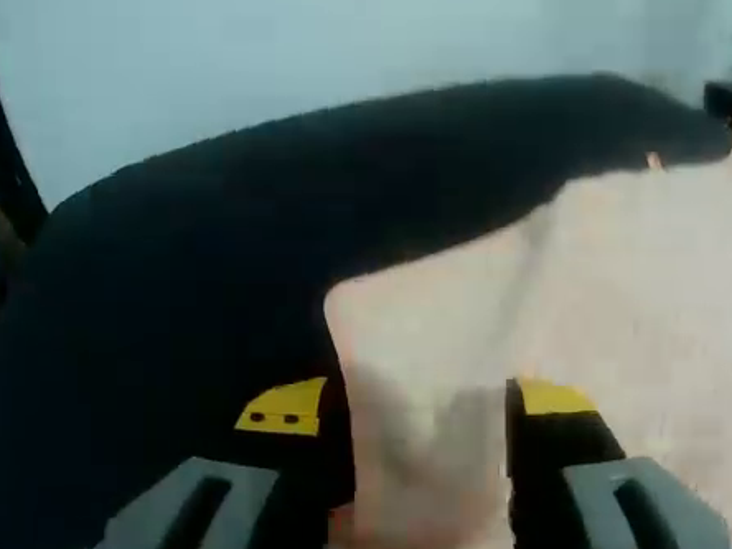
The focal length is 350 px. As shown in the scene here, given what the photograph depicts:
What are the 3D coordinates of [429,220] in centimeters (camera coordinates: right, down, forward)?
(4.7, -4.0, 25.5)

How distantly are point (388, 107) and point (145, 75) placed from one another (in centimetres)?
37.5

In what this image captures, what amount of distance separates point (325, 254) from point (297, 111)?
345 mm

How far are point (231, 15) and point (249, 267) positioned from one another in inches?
14.88

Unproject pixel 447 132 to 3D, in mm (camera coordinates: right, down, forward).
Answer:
(91, -161, 366)

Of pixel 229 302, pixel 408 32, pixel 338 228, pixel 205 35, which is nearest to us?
pixel 229 302

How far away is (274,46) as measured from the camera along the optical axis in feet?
1.349

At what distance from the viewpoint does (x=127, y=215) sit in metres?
0.336

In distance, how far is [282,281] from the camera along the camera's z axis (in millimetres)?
231

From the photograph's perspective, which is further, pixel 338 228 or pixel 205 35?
pixel 205 35

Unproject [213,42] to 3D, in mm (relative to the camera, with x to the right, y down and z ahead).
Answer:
(-231, -313, 378)

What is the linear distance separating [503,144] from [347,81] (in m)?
0.280

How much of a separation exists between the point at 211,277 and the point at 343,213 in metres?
0.116

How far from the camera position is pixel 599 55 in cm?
52.4

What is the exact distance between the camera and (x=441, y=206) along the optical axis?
0.265m

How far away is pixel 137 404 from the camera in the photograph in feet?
0.545

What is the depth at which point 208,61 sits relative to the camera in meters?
0.396

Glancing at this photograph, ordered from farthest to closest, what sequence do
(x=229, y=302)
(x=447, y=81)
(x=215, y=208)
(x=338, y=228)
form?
(x=447, y=81), (x=215, y=208), (x=338, y=228), (x=229, y=302)

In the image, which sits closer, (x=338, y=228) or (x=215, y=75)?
(x=338, y=228)

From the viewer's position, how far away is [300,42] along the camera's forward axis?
41.7 cm

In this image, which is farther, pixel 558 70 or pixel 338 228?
pixel 558 70

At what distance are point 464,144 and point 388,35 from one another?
254 millimetres

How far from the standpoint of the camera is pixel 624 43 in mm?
507
